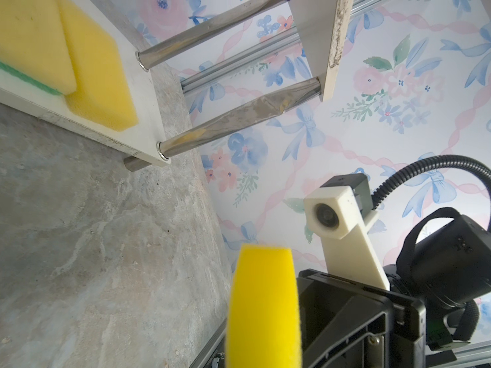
(1) Move the end effector until it points at the yellow sponge located at x=100, y=101 — how far in each direction, sideways and vertical, in cm? Use signs: + is right and down.
Solution: -16.3, -7.3
(2) distance camera the yellow sponge located at x=100, y=101
Report lengths in cm.
Solution: 23.2
